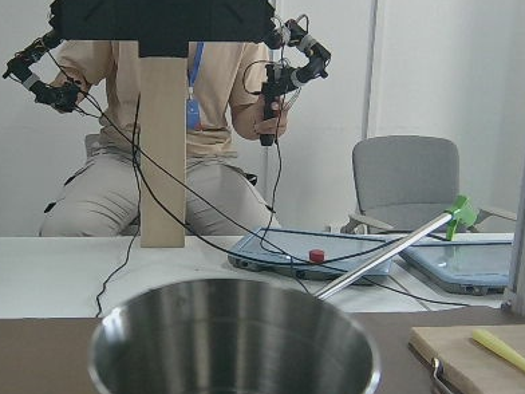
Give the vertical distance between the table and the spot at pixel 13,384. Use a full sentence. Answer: Relative to the table, the height of the spot at pixel 13,384 is 0 cm.
